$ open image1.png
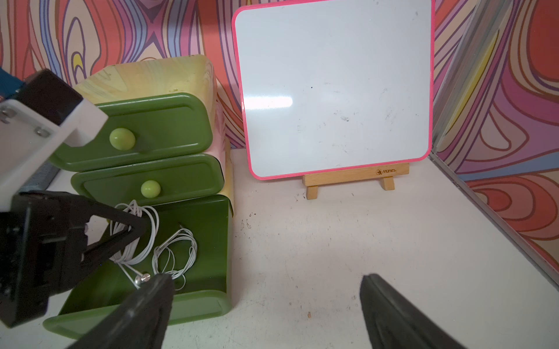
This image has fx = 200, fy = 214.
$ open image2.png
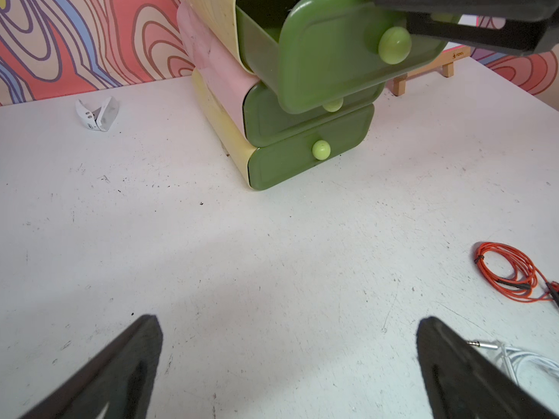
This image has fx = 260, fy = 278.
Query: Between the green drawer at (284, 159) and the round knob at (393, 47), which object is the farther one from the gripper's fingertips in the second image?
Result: The green drawer
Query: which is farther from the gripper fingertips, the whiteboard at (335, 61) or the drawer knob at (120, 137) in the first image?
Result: The whiteboard
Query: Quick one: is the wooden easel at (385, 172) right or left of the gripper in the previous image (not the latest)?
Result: Right
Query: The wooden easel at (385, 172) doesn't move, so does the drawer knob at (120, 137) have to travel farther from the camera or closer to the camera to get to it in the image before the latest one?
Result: Farther
